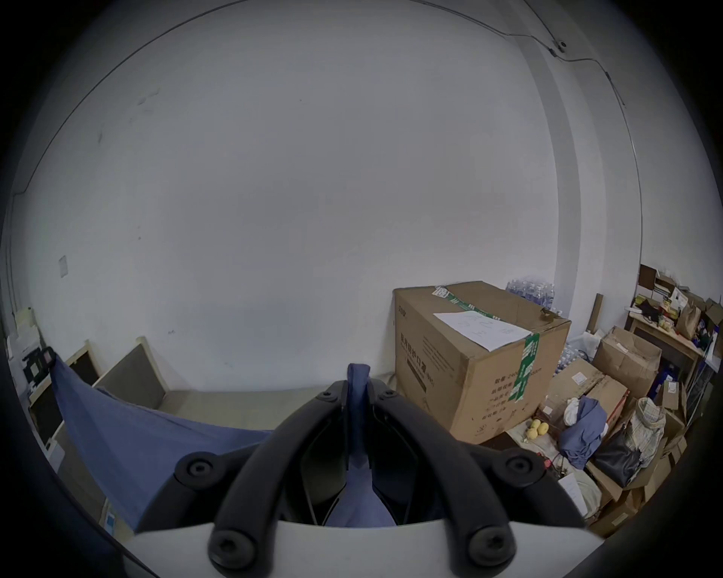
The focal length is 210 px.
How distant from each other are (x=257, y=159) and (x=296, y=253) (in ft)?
1.561

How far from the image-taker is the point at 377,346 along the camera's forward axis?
1.153 meters

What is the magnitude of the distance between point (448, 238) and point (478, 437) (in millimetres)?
938

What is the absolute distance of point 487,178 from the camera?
3.178 feet

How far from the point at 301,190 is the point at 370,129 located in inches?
16.98

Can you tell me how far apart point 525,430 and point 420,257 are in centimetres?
97.7

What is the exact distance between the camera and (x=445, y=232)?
3.401 ft

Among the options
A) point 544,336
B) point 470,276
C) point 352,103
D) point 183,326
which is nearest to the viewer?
point 544,336

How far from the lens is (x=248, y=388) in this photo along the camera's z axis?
1.031 m

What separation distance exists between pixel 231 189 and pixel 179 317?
714 millimetres

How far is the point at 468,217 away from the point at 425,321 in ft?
2.349

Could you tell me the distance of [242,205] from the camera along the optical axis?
806 millimetres

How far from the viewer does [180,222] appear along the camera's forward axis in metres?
0.746

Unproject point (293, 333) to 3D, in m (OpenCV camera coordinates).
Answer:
(-0.341, 0.218, 1.019)

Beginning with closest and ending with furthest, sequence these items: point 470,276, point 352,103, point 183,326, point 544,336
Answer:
point 544,336 < point 352,103 < point 183,326 < point 470,276

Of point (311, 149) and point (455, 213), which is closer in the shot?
point (311, 149)

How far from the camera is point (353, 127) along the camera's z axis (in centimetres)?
79.6

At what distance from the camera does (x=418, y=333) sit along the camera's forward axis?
74.8cm

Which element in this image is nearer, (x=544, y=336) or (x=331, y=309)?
(x=544, y=336)

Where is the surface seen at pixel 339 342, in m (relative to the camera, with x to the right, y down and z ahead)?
(-0.115, 0.275, 1.090)

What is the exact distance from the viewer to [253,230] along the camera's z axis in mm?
851

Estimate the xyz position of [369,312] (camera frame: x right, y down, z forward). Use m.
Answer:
(0.041, 0.119, 1.085)
